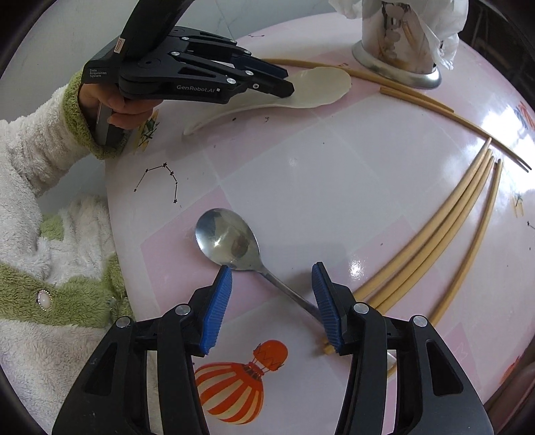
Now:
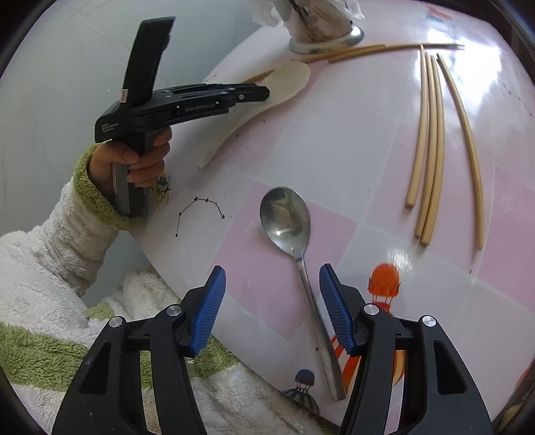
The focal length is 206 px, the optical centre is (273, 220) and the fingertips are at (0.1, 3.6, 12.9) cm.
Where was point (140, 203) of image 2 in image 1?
[118, 140]
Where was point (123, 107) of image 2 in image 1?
[116, 57]
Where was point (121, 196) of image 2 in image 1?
[100, 129]
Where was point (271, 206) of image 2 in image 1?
[214, 222]
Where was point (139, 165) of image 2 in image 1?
[123, 111]
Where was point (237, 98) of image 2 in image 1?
[250, 86]
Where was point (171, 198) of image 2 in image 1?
[147, 149]
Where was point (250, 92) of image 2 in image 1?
[268, 85]
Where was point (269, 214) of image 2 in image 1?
[206, 229]
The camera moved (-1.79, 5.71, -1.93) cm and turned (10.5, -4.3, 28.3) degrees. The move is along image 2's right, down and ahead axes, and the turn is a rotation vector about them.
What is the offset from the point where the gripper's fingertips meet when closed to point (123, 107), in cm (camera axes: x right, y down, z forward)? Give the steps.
Match in image 1: (116, 57)
Lens distortion: too large to triangulate
Depth ≈ 11.2 cm
Right of the camera ≈ -11.8 cm
Down from the camera ≈ -8.9 cm
Offset = (right, down, depth) - fingertips = (-11.8, -8.9, 11.2) - (0.1, 3.6, 12.9) = (-11.9, -12.5, -1.7) cm
Between the fingers? no
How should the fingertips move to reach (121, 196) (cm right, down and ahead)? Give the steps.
Match in image 1: (100, 129)
Lens distortion: too large to triangulate
Depth ≈ 18.5 cm
Right of the camera ≈ -17.1 cm
Down from the camera ≈ -2.7 cm
Offset = (right, down, depth) - fingertips = (-17.1, -2.7, 18.5) - (0.1, 3.6, 12.9) = (-17.2, -6.3, 5.6) cm
Between the fingers? no
